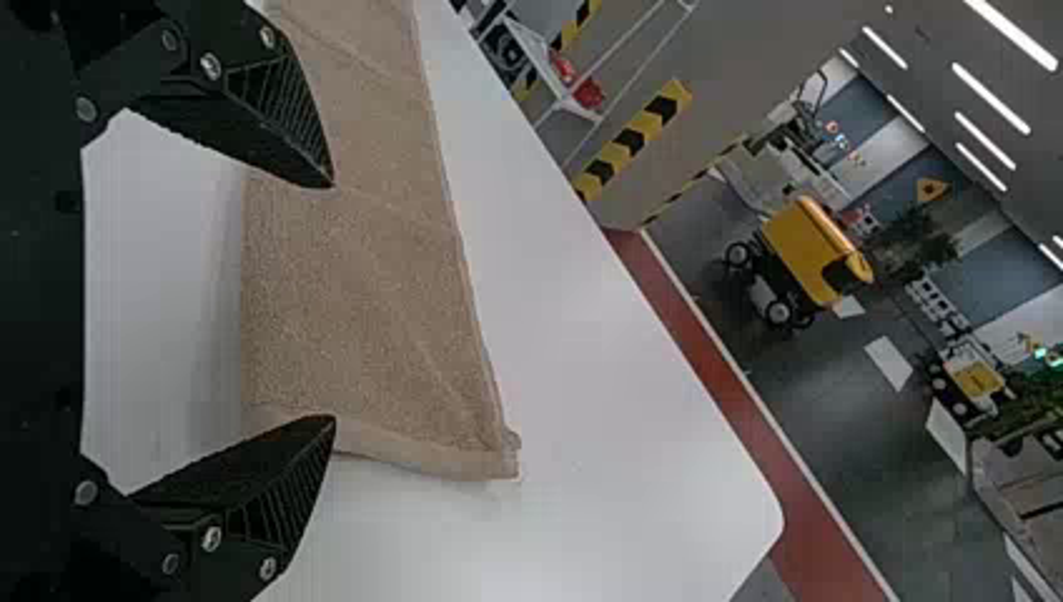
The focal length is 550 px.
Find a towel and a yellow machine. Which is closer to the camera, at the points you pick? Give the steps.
Towel: at (364, 349), depth ≈ 31.3 cm
Yellow machine: at (803, 264), depth ≈ 378.8 cm
Comparison: 31.3 < 378.8
Closer to the camera: towel
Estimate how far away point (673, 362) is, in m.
0.58
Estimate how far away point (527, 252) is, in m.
0.52
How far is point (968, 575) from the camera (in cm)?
341.0
